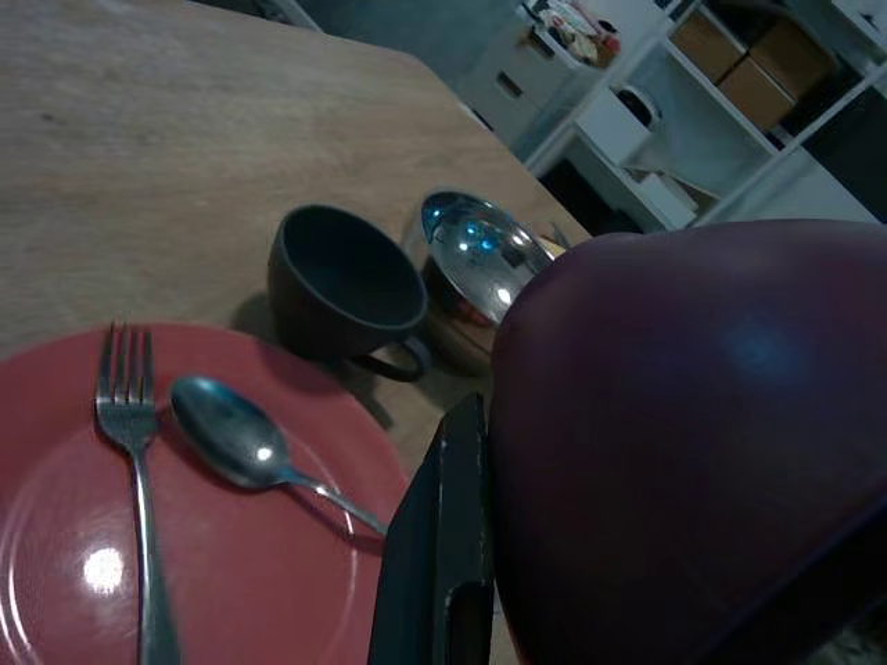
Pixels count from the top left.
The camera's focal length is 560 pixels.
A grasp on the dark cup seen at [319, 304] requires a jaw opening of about 4 inches.
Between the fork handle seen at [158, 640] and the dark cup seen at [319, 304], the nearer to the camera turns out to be the fork handle.
